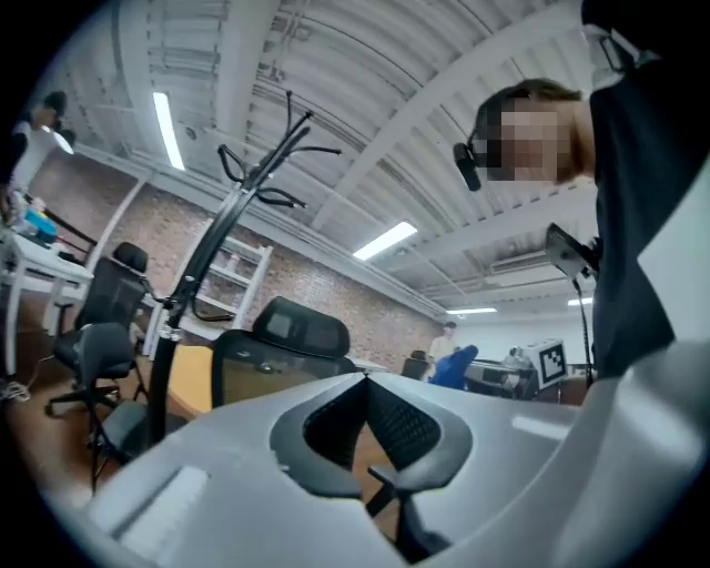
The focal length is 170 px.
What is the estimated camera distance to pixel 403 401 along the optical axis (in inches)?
2.80

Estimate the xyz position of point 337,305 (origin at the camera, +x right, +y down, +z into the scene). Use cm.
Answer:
(-43.2, 34.4, 332.7)

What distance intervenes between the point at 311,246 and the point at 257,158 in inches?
71.62

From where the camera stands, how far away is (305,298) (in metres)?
2.939

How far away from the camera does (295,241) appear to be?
299.9cm

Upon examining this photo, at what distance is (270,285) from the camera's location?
2595 millimetres

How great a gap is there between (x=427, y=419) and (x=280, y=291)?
2.965m

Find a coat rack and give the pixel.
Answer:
(216,237)

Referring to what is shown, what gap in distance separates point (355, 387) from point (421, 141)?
2561 mm

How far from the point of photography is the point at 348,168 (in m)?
2.136

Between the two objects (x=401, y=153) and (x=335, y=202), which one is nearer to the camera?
(x=401, y=153)

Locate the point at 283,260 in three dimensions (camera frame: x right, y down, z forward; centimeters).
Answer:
(-135.4, -50.9, 281.4)

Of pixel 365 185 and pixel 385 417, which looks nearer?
pixel 385 417

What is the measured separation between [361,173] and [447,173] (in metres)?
1.239

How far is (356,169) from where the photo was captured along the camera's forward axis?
204.6 centimetres

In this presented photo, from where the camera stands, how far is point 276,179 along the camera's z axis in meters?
2.385

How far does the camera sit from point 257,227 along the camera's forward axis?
2603mm

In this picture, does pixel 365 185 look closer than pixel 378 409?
No
